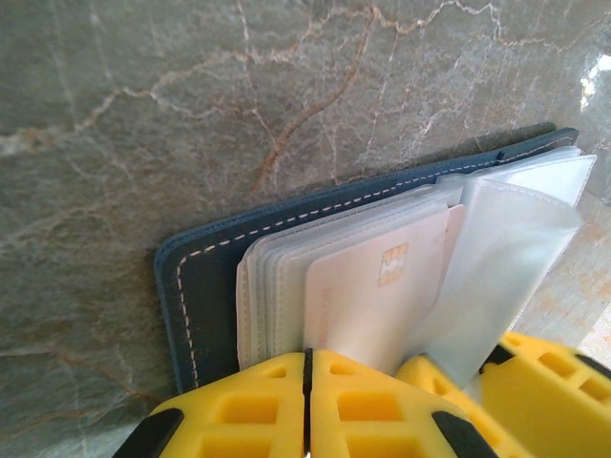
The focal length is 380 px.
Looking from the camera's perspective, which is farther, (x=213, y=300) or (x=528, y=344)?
(x=528, y=344)

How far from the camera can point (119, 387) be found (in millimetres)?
74

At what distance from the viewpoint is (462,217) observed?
105mm

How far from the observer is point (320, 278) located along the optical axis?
79 mm

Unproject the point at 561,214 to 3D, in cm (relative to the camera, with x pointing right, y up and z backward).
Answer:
(7.3, 0.4, -10.4)

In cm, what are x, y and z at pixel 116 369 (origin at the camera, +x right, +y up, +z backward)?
(-3.5, -2.7, -7.2)

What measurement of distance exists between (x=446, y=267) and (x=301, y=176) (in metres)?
0.062

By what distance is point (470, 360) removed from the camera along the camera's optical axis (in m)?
0.132

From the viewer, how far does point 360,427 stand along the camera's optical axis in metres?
0.058

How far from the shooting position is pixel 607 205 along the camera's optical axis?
0.828 ft

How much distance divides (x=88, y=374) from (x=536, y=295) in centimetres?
26.9

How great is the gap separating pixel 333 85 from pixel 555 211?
0.253 ft

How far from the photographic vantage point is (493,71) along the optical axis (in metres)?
0.099

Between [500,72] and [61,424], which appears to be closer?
[61,424]

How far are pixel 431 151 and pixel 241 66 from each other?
0.199 feet

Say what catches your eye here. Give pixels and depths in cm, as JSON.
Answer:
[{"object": "pale pinkish credit card", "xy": [382, 286], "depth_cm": 9.5}]

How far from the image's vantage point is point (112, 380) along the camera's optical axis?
7.2 centimetres

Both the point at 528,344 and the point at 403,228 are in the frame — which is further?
the point at 528,344
